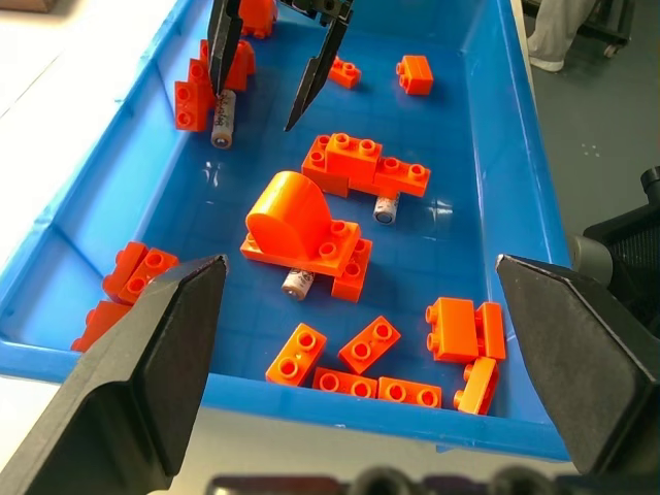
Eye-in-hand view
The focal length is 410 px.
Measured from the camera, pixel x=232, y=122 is 10.6 in away.
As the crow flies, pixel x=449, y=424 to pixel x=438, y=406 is 1.9 in.
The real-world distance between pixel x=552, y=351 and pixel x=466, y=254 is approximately 6.6 in.
